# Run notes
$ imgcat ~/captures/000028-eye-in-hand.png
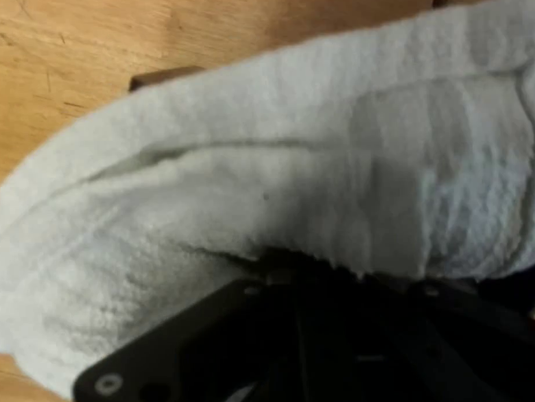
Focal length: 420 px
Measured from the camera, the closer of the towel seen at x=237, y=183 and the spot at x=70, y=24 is the towel seen at x=237, y=183.
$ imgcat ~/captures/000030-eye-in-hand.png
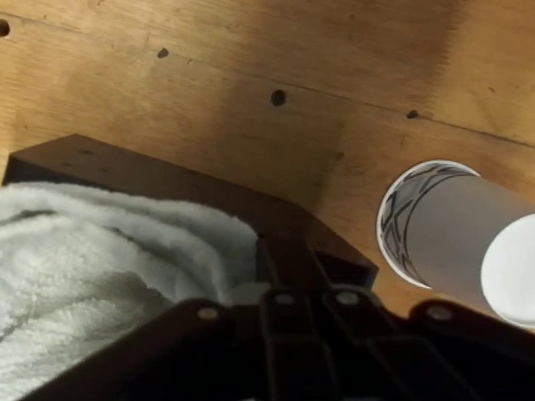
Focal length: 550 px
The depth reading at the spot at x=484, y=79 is 337 mm.
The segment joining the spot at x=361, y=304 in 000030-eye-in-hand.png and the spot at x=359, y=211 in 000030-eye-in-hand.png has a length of 212 mm.
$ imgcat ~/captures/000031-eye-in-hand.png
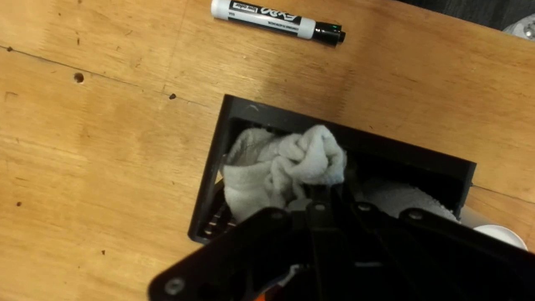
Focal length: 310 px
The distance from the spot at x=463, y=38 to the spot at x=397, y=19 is 64 mm.
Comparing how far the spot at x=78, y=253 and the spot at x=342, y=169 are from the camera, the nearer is the spot at x=342, y=169.
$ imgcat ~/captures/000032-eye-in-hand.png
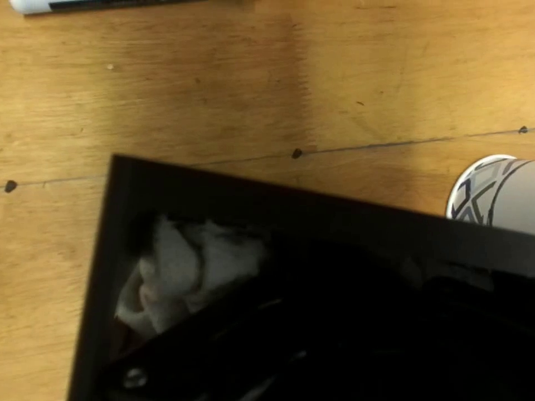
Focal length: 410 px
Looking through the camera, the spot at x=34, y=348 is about 201 mm away.
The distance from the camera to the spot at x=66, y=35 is 200 mm.
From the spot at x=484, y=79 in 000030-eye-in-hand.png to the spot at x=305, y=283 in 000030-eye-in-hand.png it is 244 mm.
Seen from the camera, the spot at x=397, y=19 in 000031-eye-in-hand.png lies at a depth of 285 mm.
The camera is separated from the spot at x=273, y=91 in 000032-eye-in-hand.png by 223 mm.
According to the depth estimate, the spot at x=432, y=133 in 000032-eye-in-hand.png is 244 mm from the camera.
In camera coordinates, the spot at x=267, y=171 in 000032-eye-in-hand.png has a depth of 224 mm.
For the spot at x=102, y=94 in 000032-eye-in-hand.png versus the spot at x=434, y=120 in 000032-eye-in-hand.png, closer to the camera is the spot at x=102, y=94 in 000032-eye-in-hand.png.
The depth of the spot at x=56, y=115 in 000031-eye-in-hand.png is 292 mm.
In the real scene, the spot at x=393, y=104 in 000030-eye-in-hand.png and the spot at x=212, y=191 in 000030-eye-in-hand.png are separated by 123 mm, point to point.
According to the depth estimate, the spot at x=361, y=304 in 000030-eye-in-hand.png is 131 mm from the camera.
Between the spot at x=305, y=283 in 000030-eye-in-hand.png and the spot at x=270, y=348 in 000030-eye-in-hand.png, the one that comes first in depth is the spot at x=270, y=348 in 000030-eye-in-hand.png.
